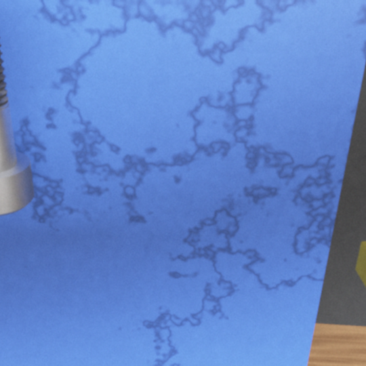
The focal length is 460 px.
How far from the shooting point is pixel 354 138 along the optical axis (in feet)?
0.566

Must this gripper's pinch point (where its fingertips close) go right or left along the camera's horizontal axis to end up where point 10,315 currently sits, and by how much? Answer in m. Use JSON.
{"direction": "left", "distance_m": 0.077}

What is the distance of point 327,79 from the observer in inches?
6.37

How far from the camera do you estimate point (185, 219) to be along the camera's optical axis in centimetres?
18.8

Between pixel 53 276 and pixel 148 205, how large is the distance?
0.057 metres

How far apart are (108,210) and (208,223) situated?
0.041 metres

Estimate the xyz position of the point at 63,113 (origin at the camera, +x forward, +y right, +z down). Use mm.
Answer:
(167, -44, -26)

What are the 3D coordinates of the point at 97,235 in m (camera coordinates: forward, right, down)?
(0.192, -0.036, 0.022)

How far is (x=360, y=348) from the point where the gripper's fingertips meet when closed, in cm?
14.5

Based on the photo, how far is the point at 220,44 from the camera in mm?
156

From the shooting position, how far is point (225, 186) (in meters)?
0.181

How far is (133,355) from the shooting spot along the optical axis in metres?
0.224

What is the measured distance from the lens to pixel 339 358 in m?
0.226

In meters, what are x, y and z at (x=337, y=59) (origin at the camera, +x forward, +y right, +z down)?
(0.159, 0.053, -0.042)

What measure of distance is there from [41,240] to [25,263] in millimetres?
15

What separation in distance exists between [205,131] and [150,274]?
7.1 cm

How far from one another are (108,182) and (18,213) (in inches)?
1.61

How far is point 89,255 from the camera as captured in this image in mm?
196

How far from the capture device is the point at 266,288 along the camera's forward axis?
20.5 centimetres

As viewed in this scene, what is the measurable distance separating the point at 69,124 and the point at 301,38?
87 mm
